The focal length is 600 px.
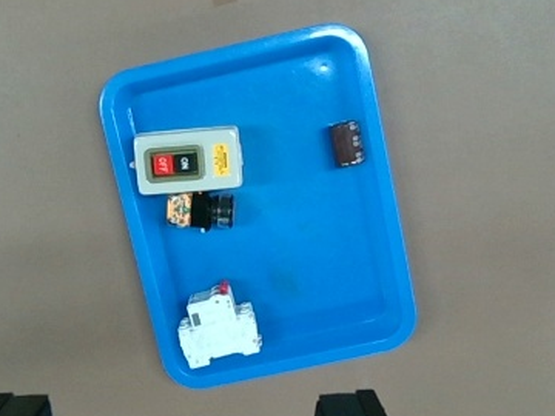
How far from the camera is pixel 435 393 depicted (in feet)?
2.17

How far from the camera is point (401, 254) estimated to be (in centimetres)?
60.3

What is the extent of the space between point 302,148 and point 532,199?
241 millimetres

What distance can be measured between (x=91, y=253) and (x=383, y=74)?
0.35 m

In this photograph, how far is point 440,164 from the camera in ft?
2.04

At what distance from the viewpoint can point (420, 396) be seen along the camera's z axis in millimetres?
662

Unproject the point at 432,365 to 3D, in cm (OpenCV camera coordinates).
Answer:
(16.4, 16.9, 65.7)

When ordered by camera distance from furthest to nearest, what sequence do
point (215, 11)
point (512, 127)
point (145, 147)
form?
point (512, 127), point (215, 11), point (145, 147)

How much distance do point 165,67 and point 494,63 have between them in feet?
1.06

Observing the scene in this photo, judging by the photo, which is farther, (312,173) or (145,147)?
(312,173)

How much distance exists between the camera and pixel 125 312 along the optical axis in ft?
2.05

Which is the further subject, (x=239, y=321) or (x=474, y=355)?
(x=474, y=355)

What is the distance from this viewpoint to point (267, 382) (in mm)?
649

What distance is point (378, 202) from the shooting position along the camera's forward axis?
598 millimetres

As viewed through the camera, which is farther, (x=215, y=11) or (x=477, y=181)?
(x=477, y=181)

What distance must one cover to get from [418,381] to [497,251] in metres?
0.16

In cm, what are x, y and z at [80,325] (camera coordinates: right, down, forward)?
(-21.1, 12.6, 62.5)

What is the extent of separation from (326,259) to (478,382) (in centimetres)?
21.6

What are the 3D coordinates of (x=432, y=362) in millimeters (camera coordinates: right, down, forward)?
(164, 165, 657)

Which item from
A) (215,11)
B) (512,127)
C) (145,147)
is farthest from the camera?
(512,127)

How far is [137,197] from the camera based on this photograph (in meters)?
0.58

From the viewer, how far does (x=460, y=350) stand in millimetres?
656

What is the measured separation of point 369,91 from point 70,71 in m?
0.29
